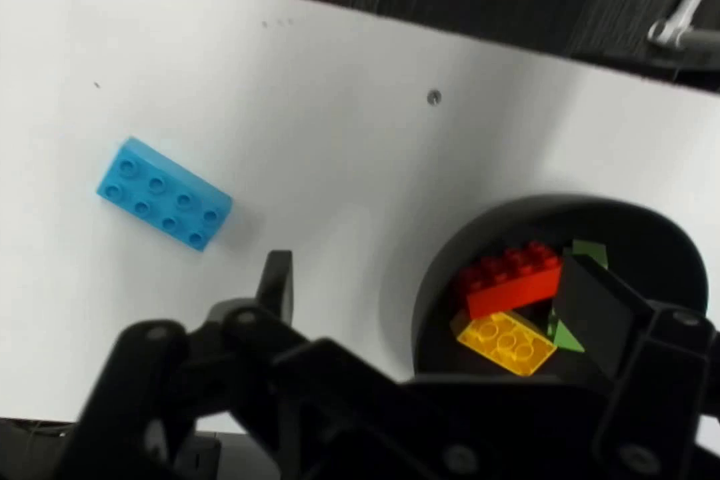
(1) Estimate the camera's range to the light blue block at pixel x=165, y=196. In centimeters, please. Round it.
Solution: 27 cm or so.
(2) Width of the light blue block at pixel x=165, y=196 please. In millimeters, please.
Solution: It's about 37 mm across.
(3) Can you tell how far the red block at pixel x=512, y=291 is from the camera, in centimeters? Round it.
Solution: Its depth is about 29 cm.
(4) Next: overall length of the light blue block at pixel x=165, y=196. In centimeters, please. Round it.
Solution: That's around 7 cm.
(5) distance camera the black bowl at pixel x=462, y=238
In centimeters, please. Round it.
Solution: Somewhere near 30 cm.
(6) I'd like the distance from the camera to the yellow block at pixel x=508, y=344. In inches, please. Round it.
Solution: It's 13 in away.
